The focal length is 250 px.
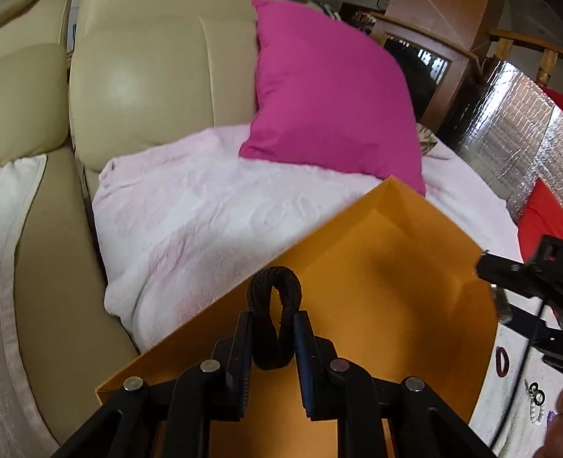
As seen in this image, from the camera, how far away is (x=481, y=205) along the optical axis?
1.626 feet

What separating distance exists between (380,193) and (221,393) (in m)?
0.28

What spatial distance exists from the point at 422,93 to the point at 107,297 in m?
1.04

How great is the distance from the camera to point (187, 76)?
32.5 centimetres

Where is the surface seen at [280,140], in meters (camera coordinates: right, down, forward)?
(0.000, -0.128, 0.344)

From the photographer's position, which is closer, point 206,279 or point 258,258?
point 206,279

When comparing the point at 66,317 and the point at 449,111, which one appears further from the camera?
the point at 449,111

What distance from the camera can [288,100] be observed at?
1.074 feet

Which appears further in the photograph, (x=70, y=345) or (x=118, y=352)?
(x=118, y=352)

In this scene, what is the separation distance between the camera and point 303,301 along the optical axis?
211 mm

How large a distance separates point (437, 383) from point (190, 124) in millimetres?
460

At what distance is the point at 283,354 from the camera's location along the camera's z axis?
0.11 m

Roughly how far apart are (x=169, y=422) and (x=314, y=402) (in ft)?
0.14

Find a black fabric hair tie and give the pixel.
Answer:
(275, 301)

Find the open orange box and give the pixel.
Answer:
(413, 260)

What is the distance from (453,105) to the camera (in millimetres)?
688

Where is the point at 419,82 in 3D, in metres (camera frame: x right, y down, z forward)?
(0.513, -0.558, 0.707)

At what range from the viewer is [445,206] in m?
0.50

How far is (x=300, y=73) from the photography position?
0.32 meters
